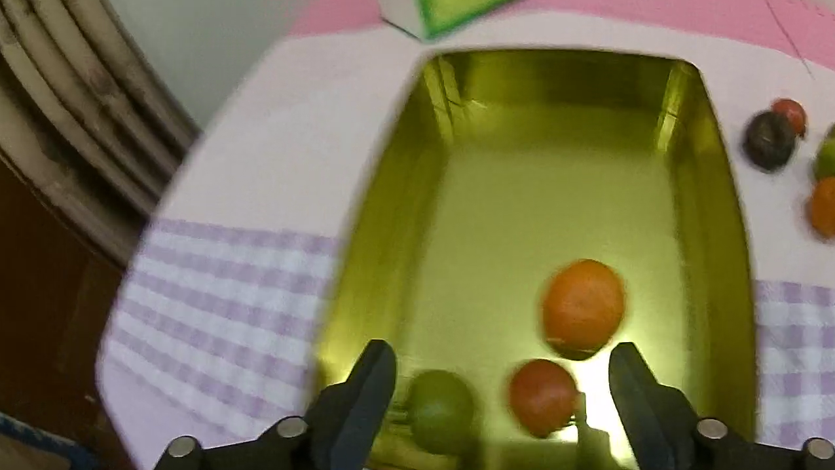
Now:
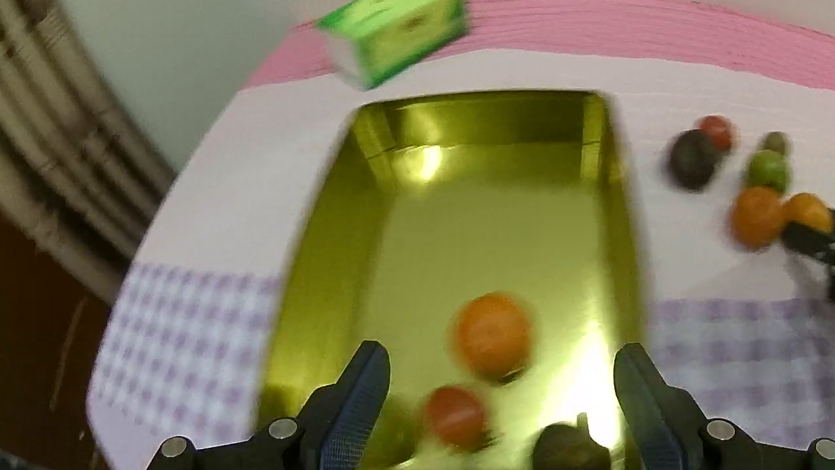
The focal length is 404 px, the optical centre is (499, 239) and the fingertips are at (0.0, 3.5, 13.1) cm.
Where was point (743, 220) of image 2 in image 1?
[821, 206]
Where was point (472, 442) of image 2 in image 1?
[559, 422]
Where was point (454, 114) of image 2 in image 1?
[529, 71]
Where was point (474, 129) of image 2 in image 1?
[549, 88]
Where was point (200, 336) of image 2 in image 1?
[232, 300]
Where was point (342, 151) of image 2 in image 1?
[409, 103]
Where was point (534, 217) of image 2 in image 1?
[613, 185]
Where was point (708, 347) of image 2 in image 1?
[785, 331]
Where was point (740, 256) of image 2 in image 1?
[817, 241]
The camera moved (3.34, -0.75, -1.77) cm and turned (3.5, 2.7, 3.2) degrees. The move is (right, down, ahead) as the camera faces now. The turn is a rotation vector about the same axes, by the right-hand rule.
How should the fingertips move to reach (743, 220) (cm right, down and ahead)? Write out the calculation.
In image 1: (821, 206)
Lens distortion: too large to triangulate
Depth by eye ≈ 21.3 cm
Right of the camera ≈ 14.8 cm
Down from the camera ≈ -1.2 cm
Offset = (right, down, depth) - fingertips = (14.8, -1.2, 21.3) - (0.0, 3.5, 13.1) = (14.8, -4.7, 8.2) cm
If I closed now, would that point be between the fingertips? no
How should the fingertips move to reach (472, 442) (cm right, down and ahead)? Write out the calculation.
In image 1: (559, 422)
Lens distortion: too large to triangulate
Depth by eye ≈ 16.3 cm
Right of the camera ≈ -1.2 cm
Down from the camera ≈ 9.0 cm
Offset = (right, down, depth) - fingertips = (-1.2, 9.0, 16.3) - (0.0, 3.5, 13.1) = (-1.2, 5.5, 3.2) cm
If I closed now, would that point be between the fingertips? no
